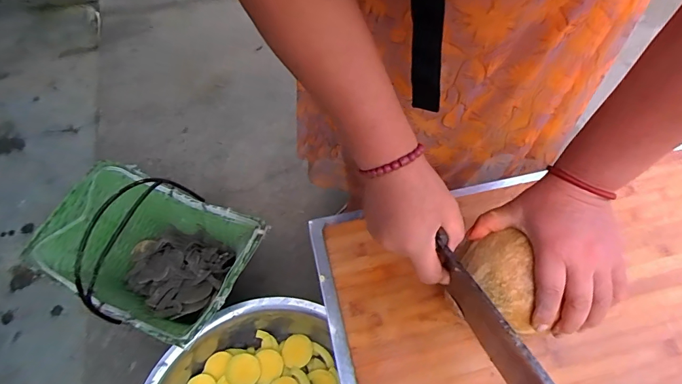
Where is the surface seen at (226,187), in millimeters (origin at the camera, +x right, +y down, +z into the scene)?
(-349, -13, 1222)

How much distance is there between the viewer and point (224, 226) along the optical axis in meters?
1.029

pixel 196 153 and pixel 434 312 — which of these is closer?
pixel 434 312

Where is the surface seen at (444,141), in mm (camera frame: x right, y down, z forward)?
(158, -77, 612)

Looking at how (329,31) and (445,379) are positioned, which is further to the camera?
(445,379)

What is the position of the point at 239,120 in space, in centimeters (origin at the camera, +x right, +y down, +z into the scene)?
(-33.9, -23.9, 134.1)

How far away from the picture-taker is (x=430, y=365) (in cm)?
48.2

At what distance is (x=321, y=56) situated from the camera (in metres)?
0.331

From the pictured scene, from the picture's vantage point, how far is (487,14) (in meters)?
0.376

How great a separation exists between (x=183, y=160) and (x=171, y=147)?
0.082 m

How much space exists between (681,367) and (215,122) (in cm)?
126.0

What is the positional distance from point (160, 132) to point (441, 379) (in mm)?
1192

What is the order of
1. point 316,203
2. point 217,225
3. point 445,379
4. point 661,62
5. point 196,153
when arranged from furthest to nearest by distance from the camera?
point 196,153 → point 316,203 → point 217,225 → point 445,379 → point 661,62

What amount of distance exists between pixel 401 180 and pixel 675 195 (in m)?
0.478

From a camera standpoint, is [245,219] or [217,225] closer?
[245,219]

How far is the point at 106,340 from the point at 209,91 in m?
0.830

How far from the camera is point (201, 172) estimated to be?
48.28 inches

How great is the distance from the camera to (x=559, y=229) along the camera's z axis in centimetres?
38.2

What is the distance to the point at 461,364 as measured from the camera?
48.0 cm

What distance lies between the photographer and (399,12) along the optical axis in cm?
41.6

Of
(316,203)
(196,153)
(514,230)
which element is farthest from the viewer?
(196,153)

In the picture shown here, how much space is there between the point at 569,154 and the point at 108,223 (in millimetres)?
749

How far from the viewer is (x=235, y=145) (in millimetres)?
1296
